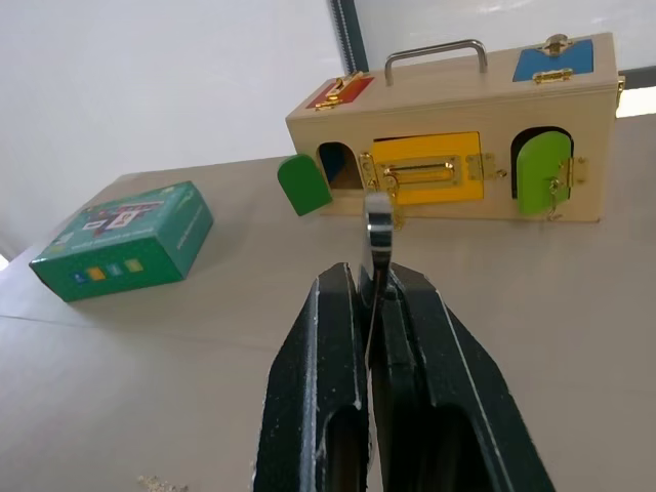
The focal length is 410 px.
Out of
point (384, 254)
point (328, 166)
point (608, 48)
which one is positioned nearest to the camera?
point (384, 254)

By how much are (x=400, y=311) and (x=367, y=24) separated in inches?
29.45

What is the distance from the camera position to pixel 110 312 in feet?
1.592

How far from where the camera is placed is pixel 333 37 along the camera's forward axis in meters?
0.712

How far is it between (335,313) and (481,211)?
375mm

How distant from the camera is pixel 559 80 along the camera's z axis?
31.7 centimetres

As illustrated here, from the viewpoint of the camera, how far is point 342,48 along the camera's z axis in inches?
28.14

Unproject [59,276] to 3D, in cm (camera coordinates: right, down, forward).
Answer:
(-33.4, 3.5, 50.7)

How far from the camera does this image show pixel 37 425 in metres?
0.372

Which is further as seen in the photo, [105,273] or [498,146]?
[105,273]

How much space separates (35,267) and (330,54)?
0.579 metres

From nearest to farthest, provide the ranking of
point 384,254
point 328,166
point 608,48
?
point 384,254 < point 608,48 < point 328,166

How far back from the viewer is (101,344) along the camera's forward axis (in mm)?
441

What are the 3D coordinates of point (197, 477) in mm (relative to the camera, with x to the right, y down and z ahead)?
(-90, 163, 286)

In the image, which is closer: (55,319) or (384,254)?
(384,254)

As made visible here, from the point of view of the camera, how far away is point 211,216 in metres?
0.579

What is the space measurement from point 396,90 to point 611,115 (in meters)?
0.188

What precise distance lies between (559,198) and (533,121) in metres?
0.073

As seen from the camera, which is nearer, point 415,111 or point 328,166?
point 415,111

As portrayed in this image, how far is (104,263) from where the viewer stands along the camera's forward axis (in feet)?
1.596

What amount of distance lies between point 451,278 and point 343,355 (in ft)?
1.058

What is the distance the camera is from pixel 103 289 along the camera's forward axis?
1.675ft

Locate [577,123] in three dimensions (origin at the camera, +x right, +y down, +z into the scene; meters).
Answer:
(0.203, -0.100, 0.319)
